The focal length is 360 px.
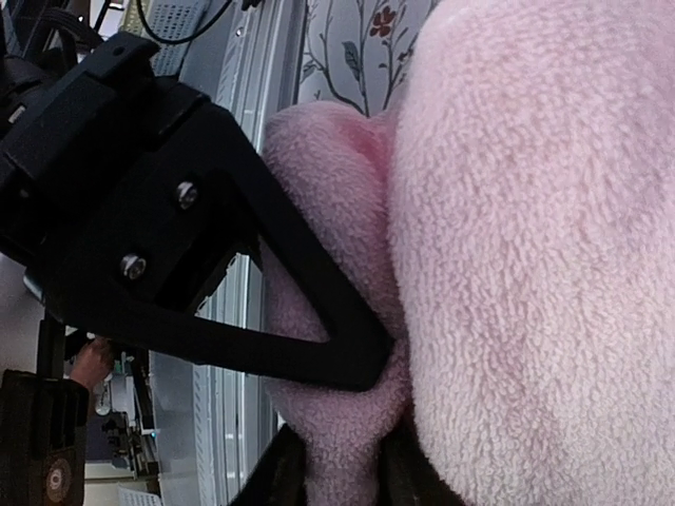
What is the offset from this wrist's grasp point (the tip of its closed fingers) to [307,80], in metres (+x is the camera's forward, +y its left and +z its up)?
(0.080, 0.018, 0.141)

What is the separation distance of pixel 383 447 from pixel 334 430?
0.013 m

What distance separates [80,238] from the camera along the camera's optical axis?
0.067 m

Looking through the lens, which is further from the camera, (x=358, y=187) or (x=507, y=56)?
(x=358, y=187)

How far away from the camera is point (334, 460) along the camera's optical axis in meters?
0.074

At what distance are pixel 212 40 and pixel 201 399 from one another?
437mm

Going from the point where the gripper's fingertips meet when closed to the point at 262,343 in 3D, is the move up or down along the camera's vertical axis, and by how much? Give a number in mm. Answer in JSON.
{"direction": "up", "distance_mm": 31}

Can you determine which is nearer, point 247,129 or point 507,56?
point 507,56

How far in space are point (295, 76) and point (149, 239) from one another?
0.149 m

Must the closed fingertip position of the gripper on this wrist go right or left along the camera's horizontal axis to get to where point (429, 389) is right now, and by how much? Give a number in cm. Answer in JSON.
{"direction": "right", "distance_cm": 1.9}

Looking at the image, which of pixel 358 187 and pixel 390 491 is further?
pixel 358 187

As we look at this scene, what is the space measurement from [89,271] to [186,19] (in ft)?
2.286

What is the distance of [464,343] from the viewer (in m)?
0.069

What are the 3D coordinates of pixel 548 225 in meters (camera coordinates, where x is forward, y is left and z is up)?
(0.061, -0.040, 0.005)

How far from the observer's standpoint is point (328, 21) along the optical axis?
16.4cm

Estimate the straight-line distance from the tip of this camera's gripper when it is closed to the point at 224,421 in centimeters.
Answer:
18.5

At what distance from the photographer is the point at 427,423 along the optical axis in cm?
7.4

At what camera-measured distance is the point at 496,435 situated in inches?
2.46

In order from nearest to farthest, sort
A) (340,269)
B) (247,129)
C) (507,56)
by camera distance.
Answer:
(507,56), (340,269), (247,129)

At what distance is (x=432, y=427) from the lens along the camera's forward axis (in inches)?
2.84

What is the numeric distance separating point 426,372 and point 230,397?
0.640 feet

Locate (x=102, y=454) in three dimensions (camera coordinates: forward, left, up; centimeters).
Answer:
(256.3, 228.5, -197.8)

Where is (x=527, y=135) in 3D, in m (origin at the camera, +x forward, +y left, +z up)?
(0.063, -0.038, 0.023)

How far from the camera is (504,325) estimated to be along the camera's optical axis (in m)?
0.065

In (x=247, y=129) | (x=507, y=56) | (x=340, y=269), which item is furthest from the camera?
(x=247, y=129)

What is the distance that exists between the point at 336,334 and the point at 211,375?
212mm

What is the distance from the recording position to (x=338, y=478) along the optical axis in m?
0.072
